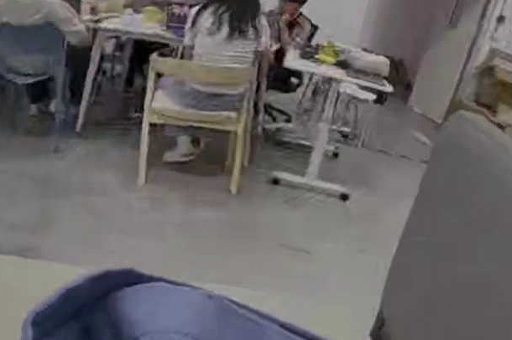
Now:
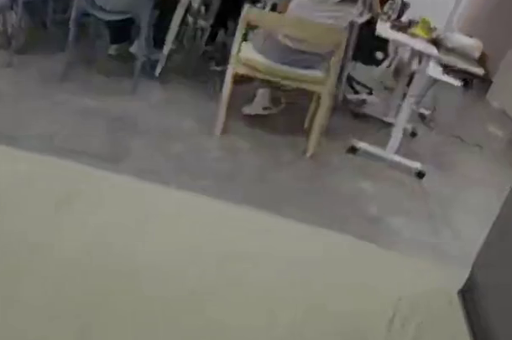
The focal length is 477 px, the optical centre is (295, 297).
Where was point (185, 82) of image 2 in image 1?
[106, 132]
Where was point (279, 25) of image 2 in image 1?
[187, 72]
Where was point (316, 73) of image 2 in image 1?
[228, 113]
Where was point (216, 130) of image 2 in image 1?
[139, 181]
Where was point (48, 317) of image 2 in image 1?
out of view
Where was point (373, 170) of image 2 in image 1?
[296, 199]
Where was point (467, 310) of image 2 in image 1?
out of view
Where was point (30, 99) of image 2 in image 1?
out of view
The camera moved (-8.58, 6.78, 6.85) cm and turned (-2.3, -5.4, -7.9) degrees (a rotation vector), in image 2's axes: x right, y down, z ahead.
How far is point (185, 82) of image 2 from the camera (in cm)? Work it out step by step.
Match in image 1: (106, 132)
Lens distortion: too large to triangulate
Depth ~ 289.8 cm
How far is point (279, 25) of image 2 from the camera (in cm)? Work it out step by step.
Match in image 1: (187, 72)
Lens distortion: too large to triangulate
Depth ~ 203.7 cm
